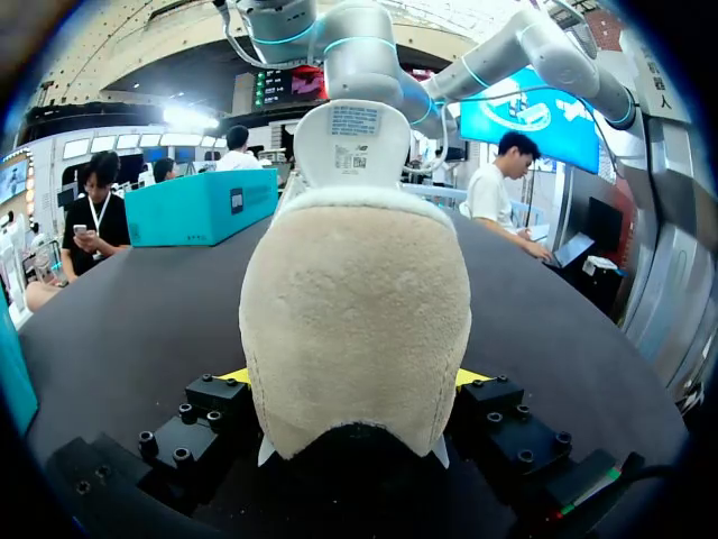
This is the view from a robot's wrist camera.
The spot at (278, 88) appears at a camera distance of 4293 millimeters.
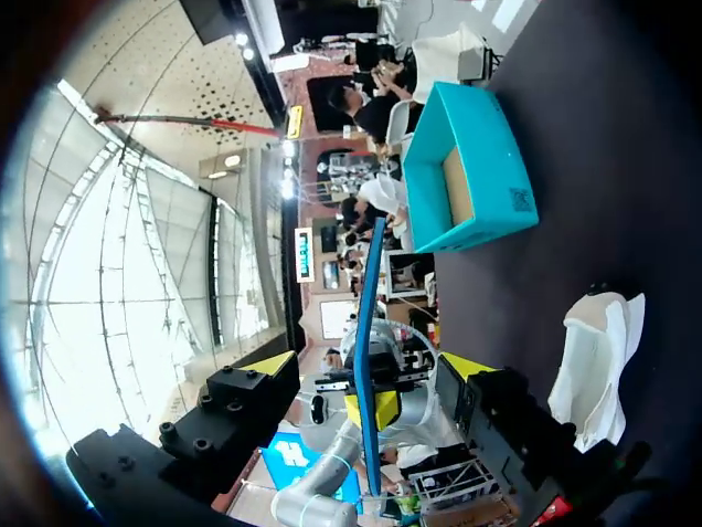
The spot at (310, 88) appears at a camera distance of 4792 millimeters.
